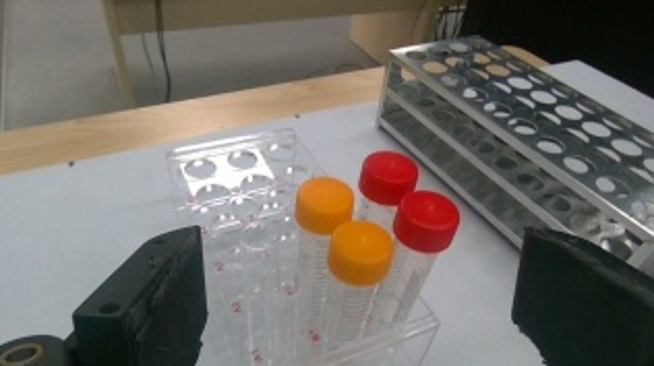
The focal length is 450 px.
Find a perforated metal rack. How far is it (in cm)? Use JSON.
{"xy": [551, 162], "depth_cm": 26.9}
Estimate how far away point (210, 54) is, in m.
2.08
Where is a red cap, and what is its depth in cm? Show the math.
Location: (429, 216)
Opposite edges: (400, 208), (453, 235)
Size in pixels = √((453 - 400)² + (235 - 208)²) = 59 px
True size ≈ 1.9 cm
Distance = focal length · true size / size in pixels = 450 · 1.9 / 59 = 14.5 cm
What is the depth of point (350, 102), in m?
0.49
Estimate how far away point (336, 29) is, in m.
2.40
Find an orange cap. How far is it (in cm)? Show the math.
Location: (361, 245)
Opposite edges: (328, 253), (392, 253)
Size in pixels = 392 - 328 = 64 px
True size ≈ 2.0 cm
Distance = focal length · true size / size in pixels = 450 · 2.0 / 64 = 14.1 cm
